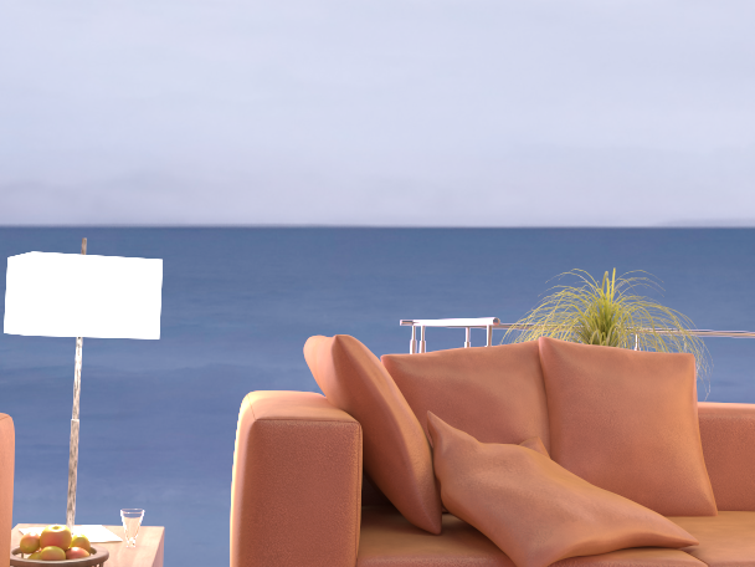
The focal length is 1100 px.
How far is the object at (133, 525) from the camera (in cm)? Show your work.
Endpoints: (129, 508), (131, 547)
True span ≈ 10.1 cm
Span in pixels = sqrt((131 - 129)^2 + (547 - 508)^2) = 39 px
Depth = focal length * true span / span in pixels = 1100 * 10.1 / 39 = 284.9 cm
